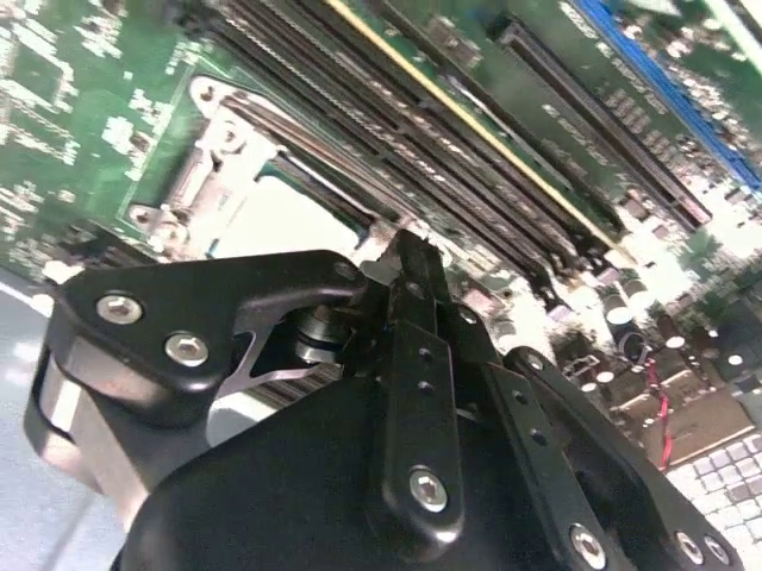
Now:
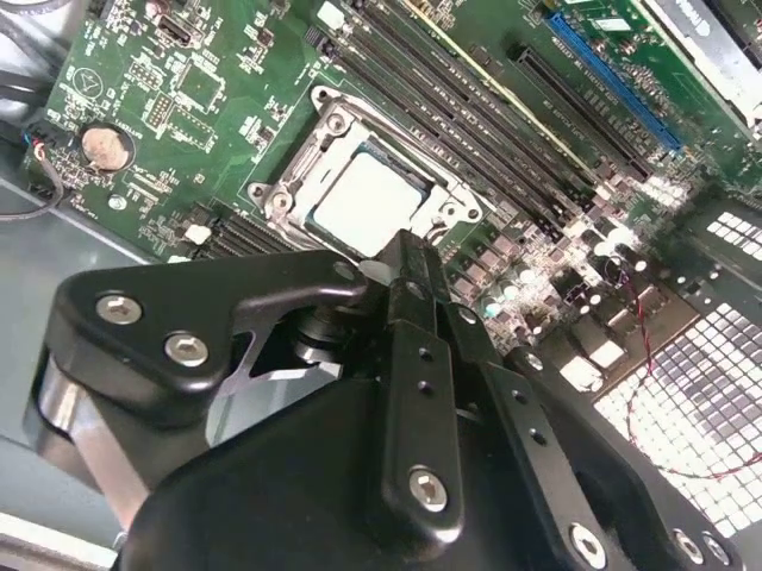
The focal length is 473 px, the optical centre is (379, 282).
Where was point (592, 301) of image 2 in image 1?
[600, 378]
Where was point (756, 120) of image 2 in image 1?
out of view
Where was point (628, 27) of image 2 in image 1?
[675, 12]
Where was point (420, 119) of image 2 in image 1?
[350, 130]
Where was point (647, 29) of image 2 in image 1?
[708, 22]
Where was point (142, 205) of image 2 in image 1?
[4, 224]
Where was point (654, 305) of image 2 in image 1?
[688, 391]
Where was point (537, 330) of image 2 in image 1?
hidden
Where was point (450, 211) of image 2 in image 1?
hidden
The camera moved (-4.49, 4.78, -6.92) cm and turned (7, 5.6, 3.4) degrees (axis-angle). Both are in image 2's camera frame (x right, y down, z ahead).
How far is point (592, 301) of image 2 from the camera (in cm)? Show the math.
Match in image 1: (600, 378)
Lens distortion: small
Corrected for the turn = (600, 378) rotated by (-7, -5.6, -3.4) degrees = (559, 423)
Disparity in y = 423 - 301 = 122 px
Pixels from centre = 423 - 282 = 141 px
Depth = (focal length * move down - pixels from centre * move ahead) / disparity = (473 * 4.78 - 141 * (-6.92)) / 122 = (2260.94 - (-975.72)) / 122 = 3236.66 / 122 = 26.5 cm
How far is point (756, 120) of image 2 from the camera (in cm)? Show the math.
Match in image 1: out of view, so can't triangulate
Estimated depth: about 15.8 cm
